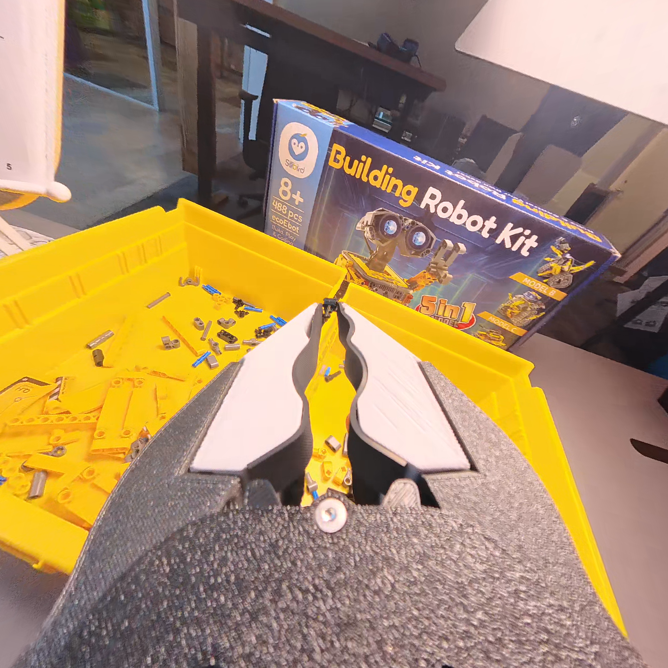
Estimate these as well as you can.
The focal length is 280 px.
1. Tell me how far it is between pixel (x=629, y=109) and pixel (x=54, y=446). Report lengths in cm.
47.2cm
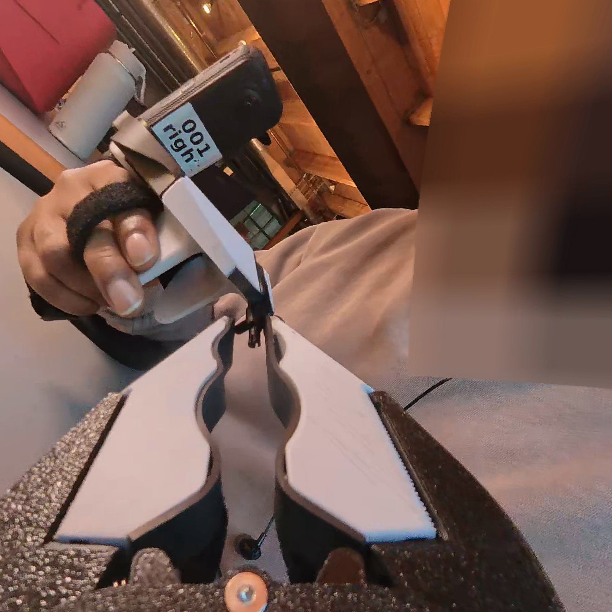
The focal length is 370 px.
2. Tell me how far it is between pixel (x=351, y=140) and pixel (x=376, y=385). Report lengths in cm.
472.3cm
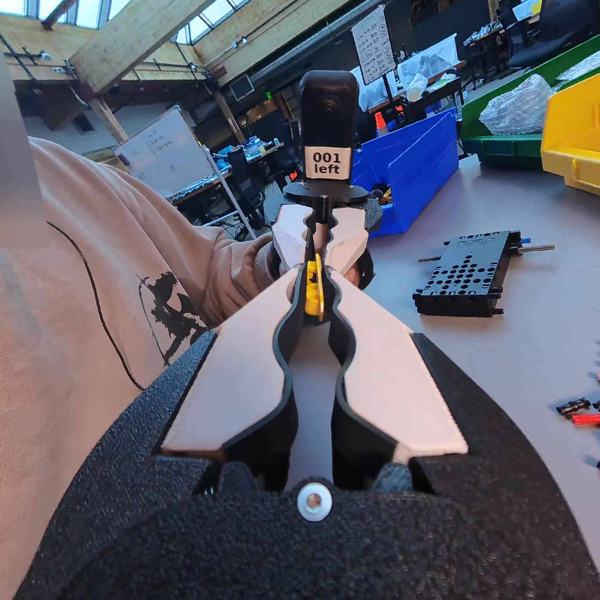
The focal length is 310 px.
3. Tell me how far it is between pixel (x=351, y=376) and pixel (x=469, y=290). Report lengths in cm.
21.9cm
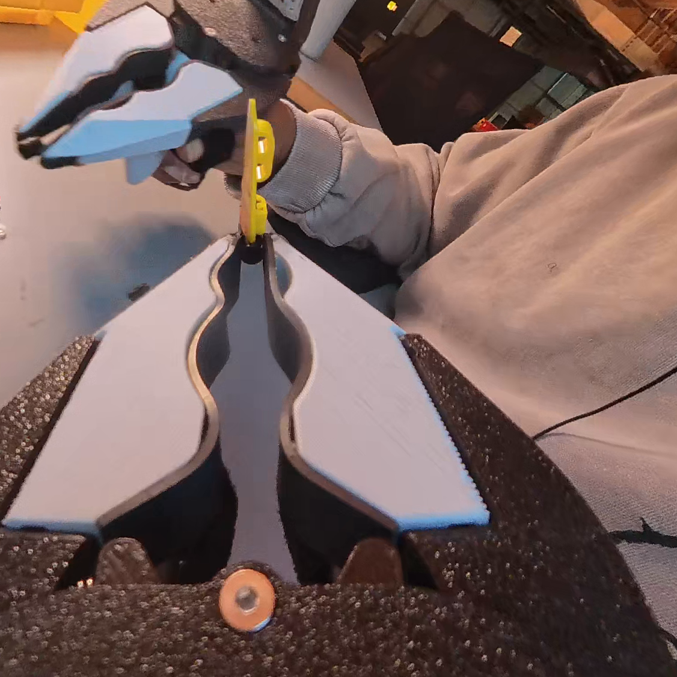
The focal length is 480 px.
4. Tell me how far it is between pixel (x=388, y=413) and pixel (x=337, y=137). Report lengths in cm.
33.4cm
